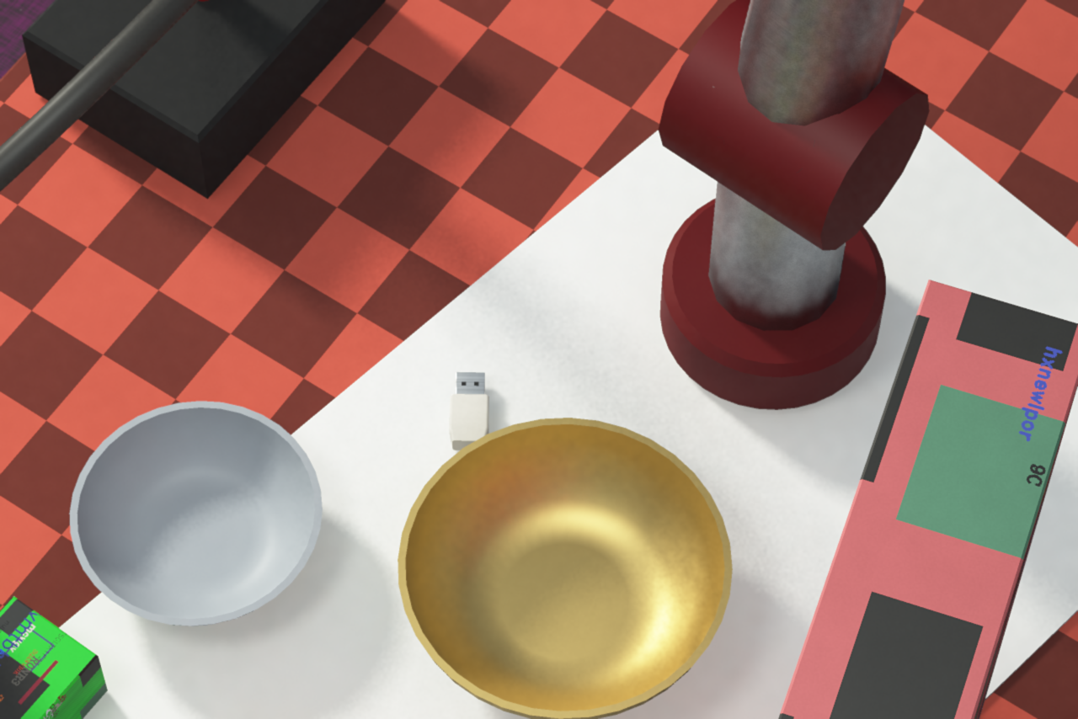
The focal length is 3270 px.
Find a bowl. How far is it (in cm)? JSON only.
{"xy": [564, 568], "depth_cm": 130.4}
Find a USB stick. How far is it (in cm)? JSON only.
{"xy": [468, 410], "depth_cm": 133.3}
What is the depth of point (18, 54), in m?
2.52
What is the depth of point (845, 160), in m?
1.20
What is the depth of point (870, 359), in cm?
135.7
